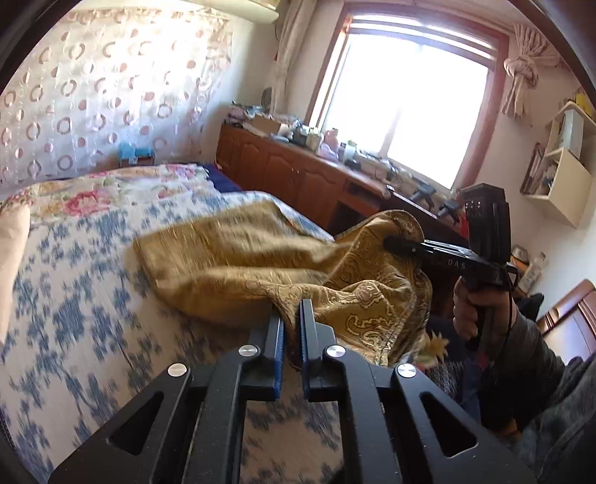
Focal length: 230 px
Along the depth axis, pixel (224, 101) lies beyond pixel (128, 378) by 1.7 metres.
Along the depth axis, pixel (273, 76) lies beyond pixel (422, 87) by 0.6 metres.
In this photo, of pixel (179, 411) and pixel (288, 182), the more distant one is pixel (288, 182).
